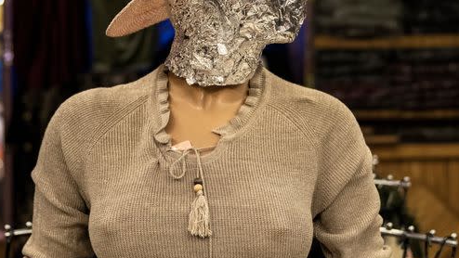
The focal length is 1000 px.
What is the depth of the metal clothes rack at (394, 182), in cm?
236.3
